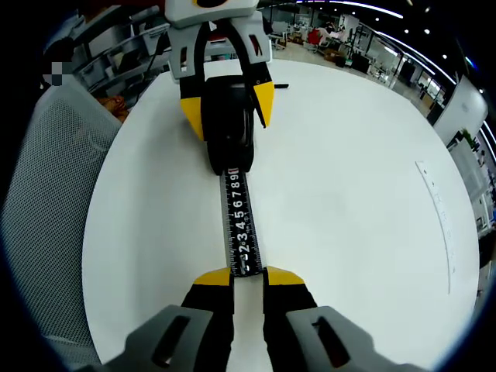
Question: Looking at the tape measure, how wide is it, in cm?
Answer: 2.5 cm

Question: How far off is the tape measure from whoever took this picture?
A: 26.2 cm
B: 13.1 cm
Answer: B: 13.1 cm

